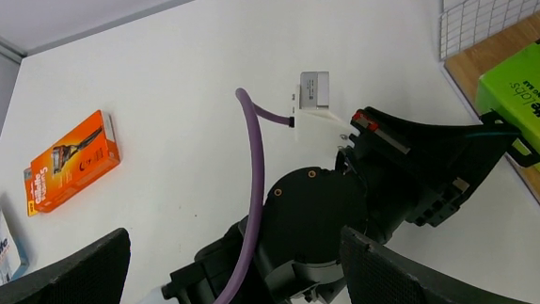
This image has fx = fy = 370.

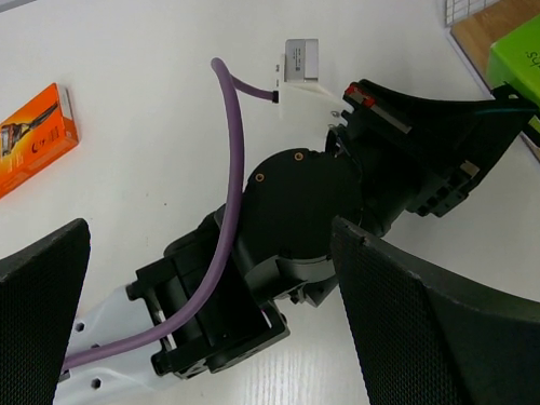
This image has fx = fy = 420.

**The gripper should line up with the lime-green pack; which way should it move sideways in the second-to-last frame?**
Right

